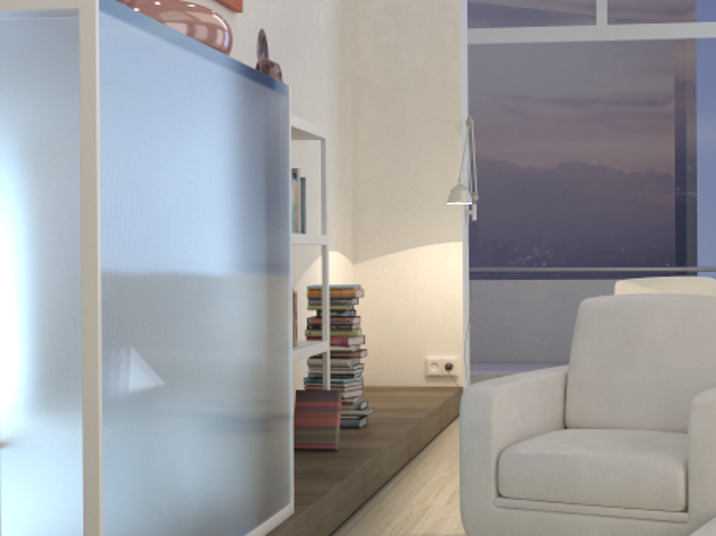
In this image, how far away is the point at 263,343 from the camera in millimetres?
4223

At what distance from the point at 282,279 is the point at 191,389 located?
97cm

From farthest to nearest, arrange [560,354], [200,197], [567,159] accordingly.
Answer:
[567,159]
[560,354]
[200,197]

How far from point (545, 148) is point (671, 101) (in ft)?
7.08

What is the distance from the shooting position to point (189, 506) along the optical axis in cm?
352

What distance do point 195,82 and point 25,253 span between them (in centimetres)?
81

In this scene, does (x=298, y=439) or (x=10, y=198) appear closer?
(x=10, y=198)

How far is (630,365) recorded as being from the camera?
489 cm

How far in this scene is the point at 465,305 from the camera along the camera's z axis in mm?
8986

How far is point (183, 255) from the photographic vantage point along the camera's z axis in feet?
11.4

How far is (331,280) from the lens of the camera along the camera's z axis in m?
8.36

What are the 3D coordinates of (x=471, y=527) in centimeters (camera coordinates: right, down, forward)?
(37, 85, 458)

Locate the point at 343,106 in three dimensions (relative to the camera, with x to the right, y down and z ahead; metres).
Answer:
(-0.08, -1.01, 8.75)

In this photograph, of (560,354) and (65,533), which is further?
(560,354)

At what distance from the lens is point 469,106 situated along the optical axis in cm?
1649

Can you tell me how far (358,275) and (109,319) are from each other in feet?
19.8

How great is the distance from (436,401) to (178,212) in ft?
15.5

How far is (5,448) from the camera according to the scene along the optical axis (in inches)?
117

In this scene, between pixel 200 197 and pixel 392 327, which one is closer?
pixel 200 197

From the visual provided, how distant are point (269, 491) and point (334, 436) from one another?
1.74 metres

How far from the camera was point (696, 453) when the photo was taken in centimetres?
418

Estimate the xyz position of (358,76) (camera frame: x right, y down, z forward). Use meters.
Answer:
(0.00, -1.23, 8.99)

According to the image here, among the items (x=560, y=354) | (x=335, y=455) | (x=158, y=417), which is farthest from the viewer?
(x=560, y=354)
